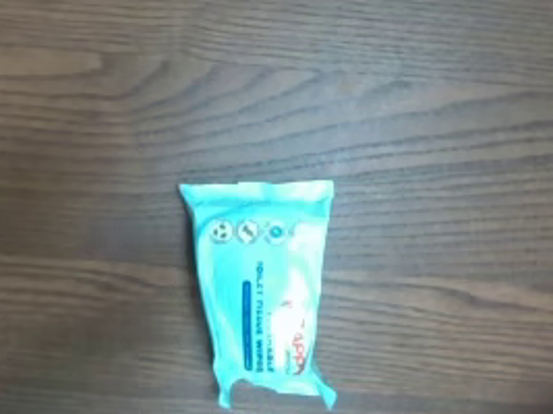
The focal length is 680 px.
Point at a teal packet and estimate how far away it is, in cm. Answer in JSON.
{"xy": [257, 222], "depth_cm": 37.7}
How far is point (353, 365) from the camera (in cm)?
40.5
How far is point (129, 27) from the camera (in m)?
0.402
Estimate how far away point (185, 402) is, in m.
0.400
